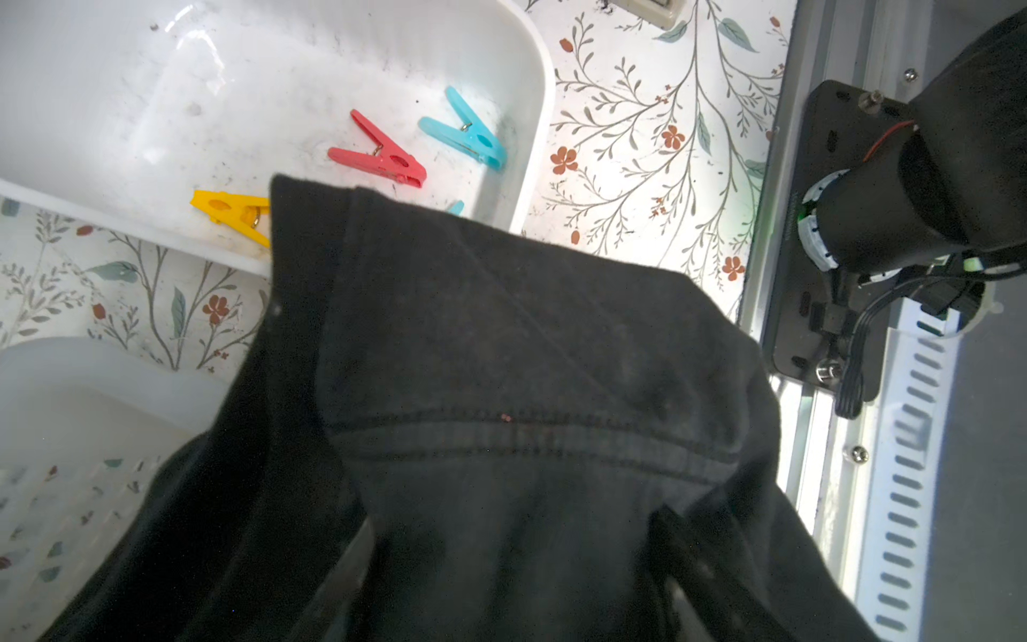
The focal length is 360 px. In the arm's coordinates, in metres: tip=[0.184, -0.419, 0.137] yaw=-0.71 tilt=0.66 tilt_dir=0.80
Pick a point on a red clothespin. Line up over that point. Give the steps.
Red clothespin: at (390, 161)
Going straight down, the gripper lands at: (504, 452)
Error right in the picture ≈ -0.070 m
Error up in the picture ≈ 0.161 m
Picture right, in the arm's axes = (cos(yaw), sin(yaw)) = (cos(-0.71), sin(-0.71)) = (0.758, -0.652)
Picture up, in the arm's axes = (-sin(yaw), cos(yaw)) = (0.652, 0.758)
Move = error right × picture right + error up × picture up = -0.070 × (0.758, -0.652) + 0.161 × (0.652, 0.758) = (0.052, 0.168) m
Goal = tip + move = (0.184, -0.419) + (0.052, 0.168) = (0.236, -0.251) m
Distance to move = √(0.052² + 0.168²) = 0.176 m
Lined up to begin with (within 0.02 m)? 0.176 ≥ 0.02, so no
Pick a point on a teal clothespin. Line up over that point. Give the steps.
Teal clothespin: at (472, 139)
Going straight down, the gripper lands at: (504, 452)
Error right in the picture ≈ -0.021 m
Error up in the picture ≈ 0.180 m
Picture right, in the arm's axes = (cos(yaw), sin(yaw)) = (cos(-0.71), sin(-0.71)) = (0.758, -0.652)
Picture up, in the arm's axes = (-sin(yaw), cos(yaw)) = (0.652, 0.758)
Move = error right × picture right + error up × picture up = -0.021 × (0.758, -0.652) + 0.180 × (0.652, 0.758) = (0.101, 0.150) m
Goal = tip + move = (0.184, -0.419) + (0.101, 0.150) = (0.285, -0.269) m
Distance to move = √(0.101² + 0.150²) = 0.181 m
Lined up to begin with (within 0.02 m)? 0.181 ≥ 0.02, so no
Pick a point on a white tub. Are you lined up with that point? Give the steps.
White tub: at (158, 99)
Going straight down, the gripper lands at: (504, 452)
Error right in the picture ≈ -0.204 m
Error up in the picture ≈ 0.191 m
Picture right, in the arm's axes = (cos(yaw), sin(yaw)) = (cos(-0.71), sin(-0.71)) = (0.758, -0.652)
Picture up, in the arm's axes = (-sin(yaw), cos(yaw)) = (0.652, 0.758)
Move = error right × picture right + error up × picture up = -0.204 × (0.758, -0.652) + 0.191 × (0.652, 0.758) = (-0.030, 0.278) m
Goal = tip + move = (0.184, -0.419) + (-0.030, 0.278) = (0.154, -0.141) m
Distance to move = √((-0.030)² + 0.278²) = 0.280 m
Lined up (within 0.02 m)? 0.280 ≥ 0.02, so no
